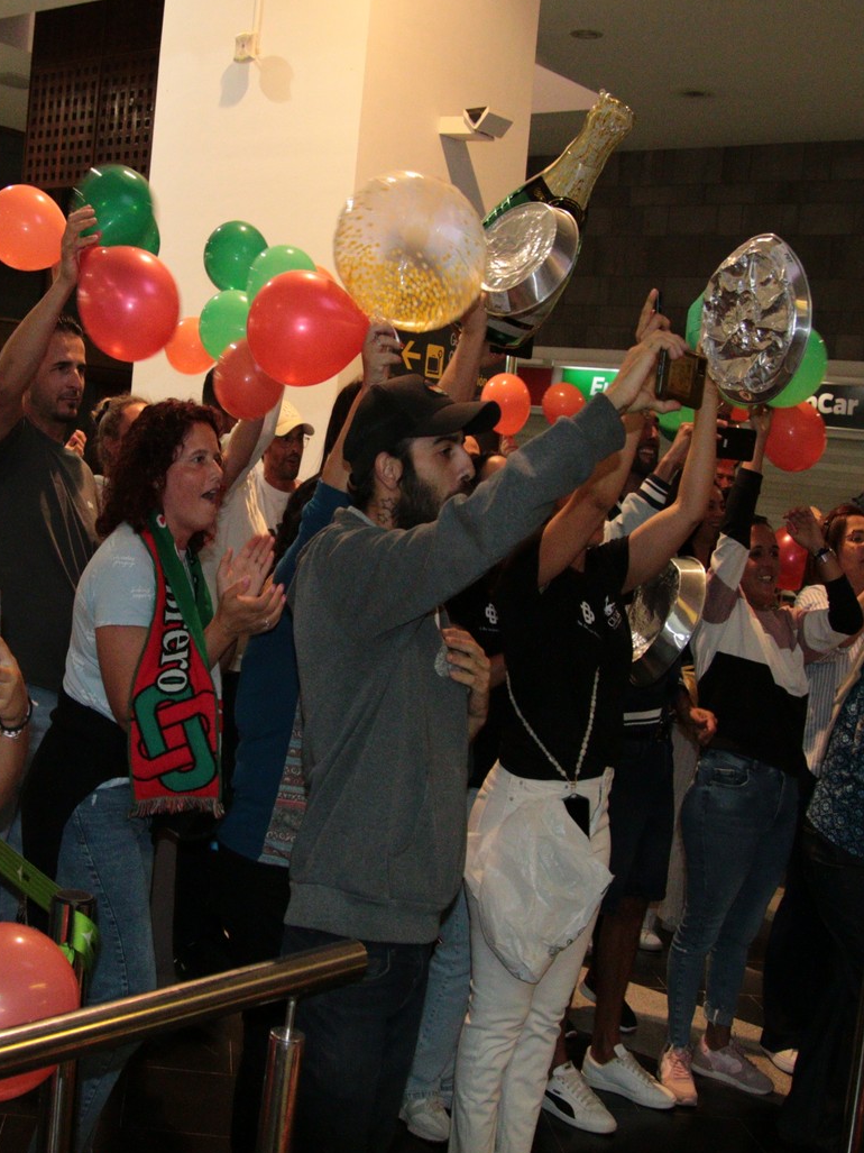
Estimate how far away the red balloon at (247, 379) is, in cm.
354.1
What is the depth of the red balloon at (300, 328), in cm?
306.6
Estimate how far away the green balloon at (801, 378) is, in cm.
343.6
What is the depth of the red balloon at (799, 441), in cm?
424.6
